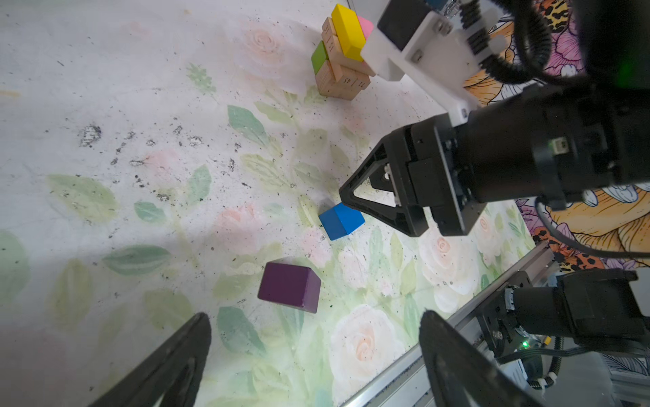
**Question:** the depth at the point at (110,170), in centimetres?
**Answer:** 17.0 centimetres

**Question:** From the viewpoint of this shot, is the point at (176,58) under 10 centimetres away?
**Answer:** no

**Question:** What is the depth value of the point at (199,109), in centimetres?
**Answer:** 22.1 centimetres

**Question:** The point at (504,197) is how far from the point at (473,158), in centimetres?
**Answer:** 3.0 centimetres

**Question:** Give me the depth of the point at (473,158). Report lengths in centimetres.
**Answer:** 13.5 centimetres

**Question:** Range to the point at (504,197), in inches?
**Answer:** 5.4 inches

